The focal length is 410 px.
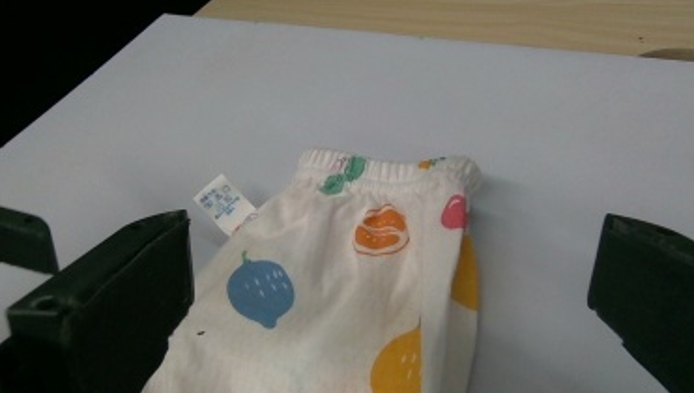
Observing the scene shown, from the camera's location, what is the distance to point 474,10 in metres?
0.328

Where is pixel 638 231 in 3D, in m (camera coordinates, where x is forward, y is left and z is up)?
(0.074, -0.054, -0.006)

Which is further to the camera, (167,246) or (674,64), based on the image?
(674,64)

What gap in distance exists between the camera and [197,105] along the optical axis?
35.2 centimetres

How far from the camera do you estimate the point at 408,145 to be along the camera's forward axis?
232 mm

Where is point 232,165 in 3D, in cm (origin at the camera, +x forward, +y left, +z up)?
(27.9, 7.8, 2.1)

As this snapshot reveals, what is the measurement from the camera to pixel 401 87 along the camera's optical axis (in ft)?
0.873

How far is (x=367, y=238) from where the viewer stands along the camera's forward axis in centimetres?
17.6

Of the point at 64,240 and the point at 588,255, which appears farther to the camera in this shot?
the point at 64,240

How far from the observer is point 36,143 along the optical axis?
430 mm

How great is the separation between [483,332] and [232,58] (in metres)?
0.331

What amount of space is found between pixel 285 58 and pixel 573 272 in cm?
27.7

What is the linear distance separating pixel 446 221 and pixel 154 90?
35.6 centimetres

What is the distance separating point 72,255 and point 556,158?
0.309 m

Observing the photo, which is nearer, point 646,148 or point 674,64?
point 646,148

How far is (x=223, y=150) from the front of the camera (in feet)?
0.967

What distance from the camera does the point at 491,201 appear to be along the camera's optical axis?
0.190 metres

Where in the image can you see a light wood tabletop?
(477, 15)
